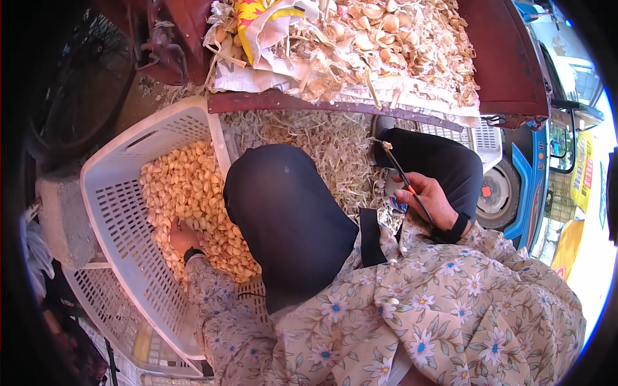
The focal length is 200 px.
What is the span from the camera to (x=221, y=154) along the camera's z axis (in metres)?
0.260

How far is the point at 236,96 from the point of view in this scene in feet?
0.672

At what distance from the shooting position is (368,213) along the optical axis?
336 mm

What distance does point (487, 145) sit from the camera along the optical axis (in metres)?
0.791

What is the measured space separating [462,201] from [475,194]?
0.145ft

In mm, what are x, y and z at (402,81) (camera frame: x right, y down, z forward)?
(117, -166, 231)

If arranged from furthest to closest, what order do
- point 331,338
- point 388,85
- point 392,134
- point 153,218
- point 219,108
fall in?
point 392,134, point 153,218, point 388,85, point 219,108, point 331,338

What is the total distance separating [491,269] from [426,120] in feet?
0.930

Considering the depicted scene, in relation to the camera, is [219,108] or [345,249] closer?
[219,108]

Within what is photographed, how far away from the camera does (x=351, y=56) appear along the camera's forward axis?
19.7 cm

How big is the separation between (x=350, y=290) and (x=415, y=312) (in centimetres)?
7.7

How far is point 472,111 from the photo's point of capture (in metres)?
0.301

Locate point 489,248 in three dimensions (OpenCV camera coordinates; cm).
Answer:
(27.3, 8.4, 22.5)

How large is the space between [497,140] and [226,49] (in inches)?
47.88

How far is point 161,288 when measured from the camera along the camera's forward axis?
0.357 metres

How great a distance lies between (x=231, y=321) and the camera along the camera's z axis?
0.773 ft

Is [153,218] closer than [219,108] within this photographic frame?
No

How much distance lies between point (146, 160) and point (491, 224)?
1.674 meters

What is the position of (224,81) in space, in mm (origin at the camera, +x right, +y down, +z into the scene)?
(-93, -112, 151)

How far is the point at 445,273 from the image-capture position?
156 mm

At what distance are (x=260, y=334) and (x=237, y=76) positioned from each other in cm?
31.5

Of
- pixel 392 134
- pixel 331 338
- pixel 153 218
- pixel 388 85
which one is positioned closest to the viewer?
pixel 331 338

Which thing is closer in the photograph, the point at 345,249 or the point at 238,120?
the point at 345,249
